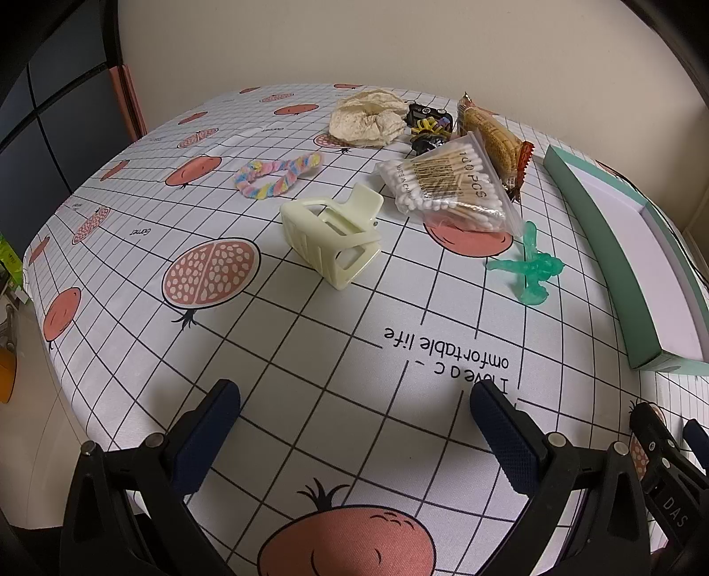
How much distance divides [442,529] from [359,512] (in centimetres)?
3.6

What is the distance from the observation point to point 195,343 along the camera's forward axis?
127 mm

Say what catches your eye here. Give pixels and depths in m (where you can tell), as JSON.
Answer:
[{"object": "cream scrunchie", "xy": [367, 116], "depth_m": 0.239}, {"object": "pastel twisted hair tie", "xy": [276, 173]}, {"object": "snack packet", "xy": [491, 137], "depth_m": 0.154}]

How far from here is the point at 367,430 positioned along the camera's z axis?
105 millimetres

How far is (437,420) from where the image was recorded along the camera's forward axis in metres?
0.107

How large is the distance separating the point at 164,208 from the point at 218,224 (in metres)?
0.086

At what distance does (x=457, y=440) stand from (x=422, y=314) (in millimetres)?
65

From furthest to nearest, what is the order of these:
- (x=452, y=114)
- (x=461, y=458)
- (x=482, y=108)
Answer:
(x=482, y=108), (x=452, y=114), (x=461, y=458)

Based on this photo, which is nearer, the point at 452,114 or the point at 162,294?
the point at 162,294

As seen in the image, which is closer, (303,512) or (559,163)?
(303,512)

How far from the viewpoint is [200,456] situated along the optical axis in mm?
68

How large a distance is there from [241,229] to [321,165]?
10.3 centimetres

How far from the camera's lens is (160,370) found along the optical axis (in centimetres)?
11.7

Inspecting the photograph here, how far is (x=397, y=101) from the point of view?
24.8 cm

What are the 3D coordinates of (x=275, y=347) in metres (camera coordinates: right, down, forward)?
(-0.037, 0.020, 0.127)

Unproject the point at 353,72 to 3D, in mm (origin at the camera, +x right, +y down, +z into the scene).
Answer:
(0, -523, 446)

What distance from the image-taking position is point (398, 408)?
0.362ft

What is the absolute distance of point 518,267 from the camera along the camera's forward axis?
15.2cm
